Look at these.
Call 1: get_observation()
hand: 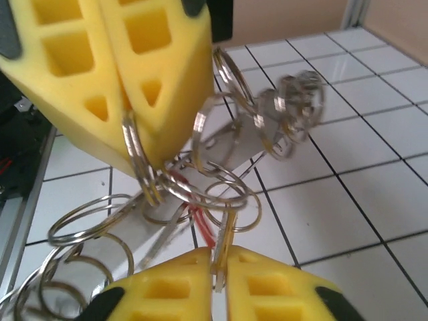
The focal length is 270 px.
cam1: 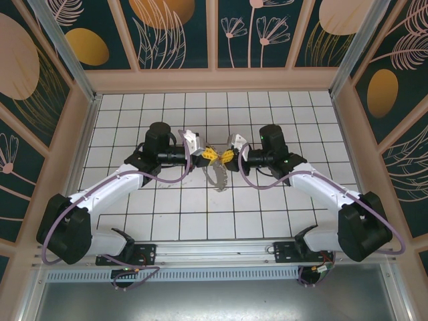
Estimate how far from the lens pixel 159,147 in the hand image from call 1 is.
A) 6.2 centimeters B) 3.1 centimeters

A) 6.2 centimeters

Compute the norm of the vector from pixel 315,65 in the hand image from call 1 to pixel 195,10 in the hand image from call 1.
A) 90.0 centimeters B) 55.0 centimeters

B) 55.0 centimeters

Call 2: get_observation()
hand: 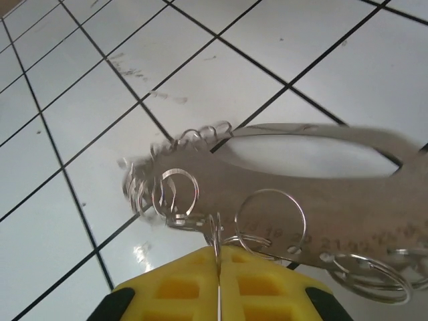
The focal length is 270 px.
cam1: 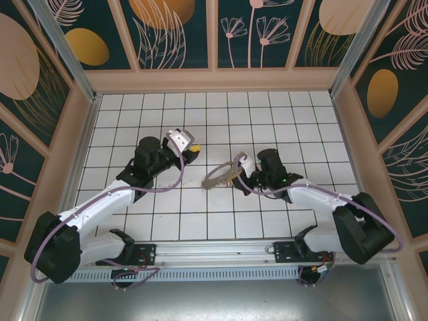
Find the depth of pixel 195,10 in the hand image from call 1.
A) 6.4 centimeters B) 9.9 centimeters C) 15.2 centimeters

A) 6.4 centimeters

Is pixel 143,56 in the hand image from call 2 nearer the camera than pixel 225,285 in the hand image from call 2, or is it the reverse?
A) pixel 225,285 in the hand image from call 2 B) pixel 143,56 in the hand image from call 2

A) pixel 225,285 in the hand image from call 2

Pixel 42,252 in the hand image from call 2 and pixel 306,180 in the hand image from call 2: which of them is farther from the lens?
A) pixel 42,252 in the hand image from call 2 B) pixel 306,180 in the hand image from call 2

A) pixel 42,252 in the hand image from call 2

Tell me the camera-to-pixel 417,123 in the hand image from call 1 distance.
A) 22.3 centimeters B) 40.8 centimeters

B) 40.8 centimeters

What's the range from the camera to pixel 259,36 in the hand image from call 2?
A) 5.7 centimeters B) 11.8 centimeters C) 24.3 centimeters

C) 24.3 centimeters

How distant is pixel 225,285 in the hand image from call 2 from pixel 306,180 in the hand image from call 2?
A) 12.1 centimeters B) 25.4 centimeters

A) 12.1 centimeters

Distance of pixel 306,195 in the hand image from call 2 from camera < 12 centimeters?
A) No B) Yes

A) No

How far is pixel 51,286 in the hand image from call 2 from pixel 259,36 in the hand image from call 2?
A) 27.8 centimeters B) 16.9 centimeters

A) 27.8 centimeters

